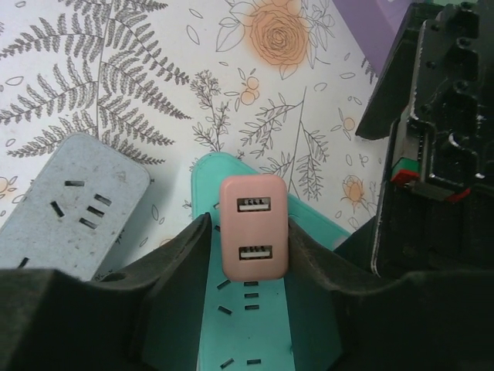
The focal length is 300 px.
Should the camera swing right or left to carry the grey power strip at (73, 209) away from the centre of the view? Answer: right
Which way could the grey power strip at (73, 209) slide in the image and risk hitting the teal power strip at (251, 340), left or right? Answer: right
